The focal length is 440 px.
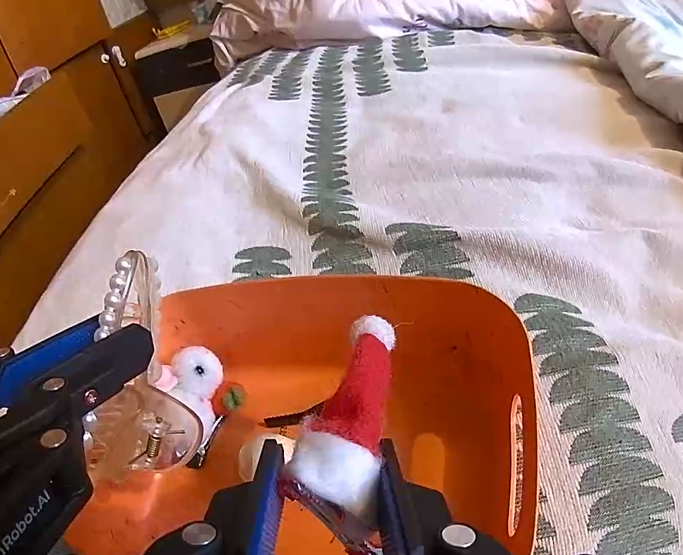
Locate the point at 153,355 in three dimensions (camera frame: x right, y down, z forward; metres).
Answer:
(-0.067, 0.026, 0.143)

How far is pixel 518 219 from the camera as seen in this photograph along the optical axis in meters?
0.302

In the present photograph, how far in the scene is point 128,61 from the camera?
1326 millimetres

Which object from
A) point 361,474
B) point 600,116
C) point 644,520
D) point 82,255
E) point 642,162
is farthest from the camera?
point 600,116

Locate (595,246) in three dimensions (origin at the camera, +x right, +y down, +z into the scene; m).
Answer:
(0.176, -0.028, 0.267)

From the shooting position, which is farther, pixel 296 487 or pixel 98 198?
pixel 98 198

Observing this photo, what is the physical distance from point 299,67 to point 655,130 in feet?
1.749

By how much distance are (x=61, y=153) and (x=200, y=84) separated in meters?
0.596

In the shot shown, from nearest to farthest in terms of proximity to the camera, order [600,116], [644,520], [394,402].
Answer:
[644,520] < [394,402] < [600,116]

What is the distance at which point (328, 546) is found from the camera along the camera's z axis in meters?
0.173

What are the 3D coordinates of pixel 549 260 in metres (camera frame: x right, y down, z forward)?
(0.134, -0.014, 0.261)

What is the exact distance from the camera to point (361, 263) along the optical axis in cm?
30.7

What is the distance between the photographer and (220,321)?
23.0 cm

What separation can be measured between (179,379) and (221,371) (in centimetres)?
2.3

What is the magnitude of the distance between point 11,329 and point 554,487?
1089 millimetres

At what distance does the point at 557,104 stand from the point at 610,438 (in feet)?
1.411

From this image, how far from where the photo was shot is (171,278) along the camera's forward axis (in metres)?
0.324

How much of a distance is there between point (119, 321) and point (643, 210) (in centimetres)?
36.7

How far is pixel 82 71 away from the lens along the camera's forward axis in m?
1.135

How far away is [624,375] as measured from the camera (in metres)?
0.192

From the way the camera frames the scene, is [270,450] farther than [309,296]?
No

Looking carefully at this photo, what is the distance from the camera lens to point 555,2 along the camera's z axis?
2.176 feet

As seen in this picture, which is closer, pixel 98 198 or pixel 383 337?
pixel 383 337
